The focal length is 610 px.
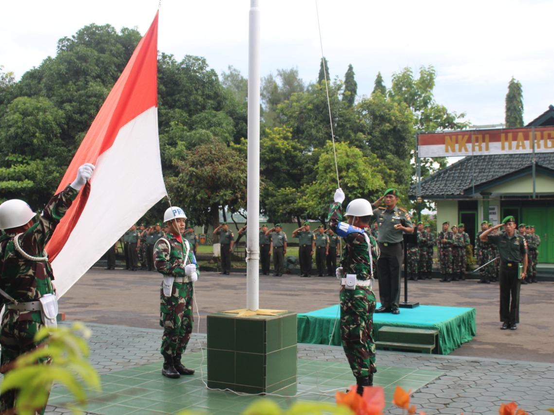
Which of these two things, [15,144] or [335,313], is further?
[15,144]

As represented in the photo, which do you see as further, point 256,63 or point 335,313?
point 335,313

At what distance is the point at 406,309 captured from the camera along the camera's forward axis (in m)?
10.6

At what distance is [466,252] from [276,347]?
686 inches

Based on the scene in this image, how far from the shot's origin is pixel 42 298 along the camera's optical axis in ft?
15.1

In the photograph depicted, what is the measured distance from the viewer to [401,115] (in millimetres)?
33414

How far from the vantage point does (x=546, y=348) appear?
9318 mm

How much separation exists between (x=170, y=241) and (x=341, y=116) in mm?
26826

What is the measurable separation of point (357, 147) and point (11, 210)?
95.0 ft

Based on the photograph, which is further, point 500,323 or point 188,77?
point 188,77

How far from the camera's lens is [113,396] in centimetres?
133

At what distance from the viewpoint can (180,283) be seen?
23.6 feet

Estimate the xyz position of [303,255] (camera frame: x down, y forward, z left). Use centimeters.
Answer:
(188, 2402, -103)

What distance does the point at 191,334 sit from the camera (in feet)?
33.6

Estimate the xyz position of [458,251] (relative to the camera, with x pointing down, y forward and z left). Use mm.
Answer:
(1561, 21669, -6470)

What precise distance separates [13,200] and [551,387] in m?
5.75

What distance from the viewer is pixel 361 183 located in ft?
90.2

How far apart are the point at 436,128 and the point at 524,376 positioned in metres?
31.4

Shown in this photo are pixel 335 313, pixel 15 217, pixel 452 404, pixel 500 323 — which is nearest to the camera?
pixel 15 217

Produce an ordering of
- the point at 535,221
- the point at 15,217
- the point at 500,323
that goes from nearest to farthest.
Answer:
the point at 15,217 → the point at 500,323 → the point at 535,221

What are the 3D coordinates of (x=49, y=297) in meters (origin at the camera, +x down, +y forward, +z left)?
(0.69, 4.66, 1.72)

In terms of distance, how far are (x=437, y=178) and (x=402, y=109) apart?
7.46m

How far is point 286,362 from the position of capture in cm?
653
